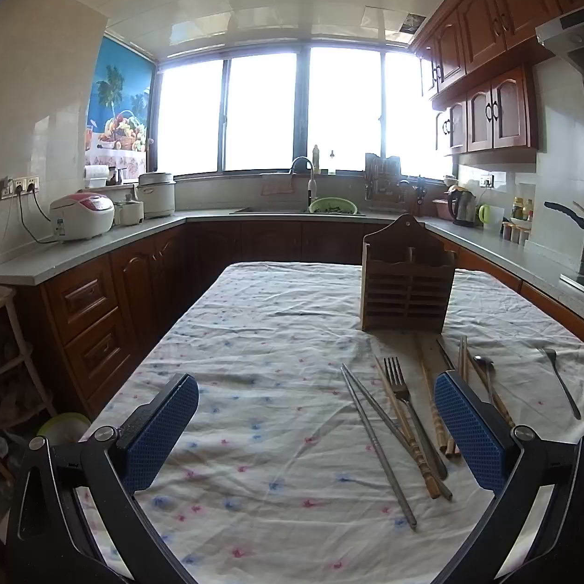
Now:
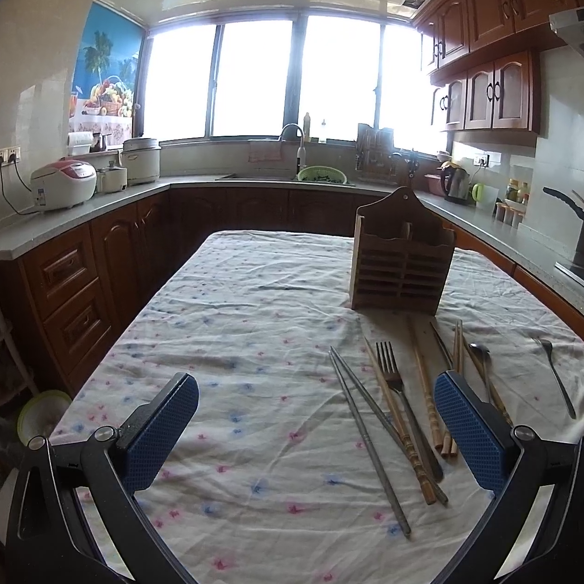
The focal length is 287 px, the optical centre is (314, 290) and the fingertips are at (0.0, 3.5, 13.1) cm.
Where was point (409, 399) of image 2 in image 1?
[416, 408]
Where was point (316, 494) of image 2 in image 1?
[328, 490]
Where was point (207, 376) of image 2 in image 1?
[229, 391]
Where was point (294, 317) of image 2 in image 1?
[308, 339]
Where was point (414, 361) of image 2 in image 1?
[420, 374]
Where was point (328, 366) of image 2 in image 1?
[340, 381]
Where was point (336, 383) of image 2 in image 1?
[347, 395]
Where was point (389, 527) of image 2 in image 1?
[396, 519]
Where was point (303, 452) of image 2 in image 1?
[317, 454]
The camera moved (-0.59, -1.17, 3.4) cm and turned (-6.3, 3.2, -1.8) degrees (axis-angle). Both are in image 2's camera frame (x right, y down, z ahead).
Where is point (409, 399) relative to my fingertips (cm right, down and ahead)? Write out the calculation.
Match in image 1: (416, 408)
Lens distortion: too large to triangulate
Depth by eye: about 27.1 cm
Right of the camera: about 10.0 cm
Down from the camera: about 11.4 cm
Offset = (right, down, depth) - fingertips = (10.0, 11.4, 27.1) - (0.0, 3.5, 13.1) = (10.0, 7.9, 14.0) cm
Would the fingertips close on that exact spot? no
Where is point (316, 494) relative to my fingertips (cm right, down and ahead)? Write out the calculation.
Match in image 1: (328, 490)
Lens distortion: large, but it has little effect on this depth
Corrected for the turn = (328, 490) rotated by (6.3, -3.2, 1.8) degrees = (306, 446)
Disparity in y = 446 - 494 = -48 px
Pixels from centre = 446 - 290 = 156 px
Depth = (focal length * move down - pixels from centre * move ahead) / disparity = (287 * (-1.17) - 156 * 3.4) / (-48) = (-335.79 - 530.4) / (-48) = -866.19 / (-48) = 18.0 cm
Right of the camera: about 0.2 cm
Down from the camera: about 15.7 cm
Offset = (right, down, depth) - fingertips = (0.2, 15.7, 18.0) - (0.0, 3.5, 13.1) = (0.2, 12.2, 4.9) cm
Would the fingertips close on that exact spot? no
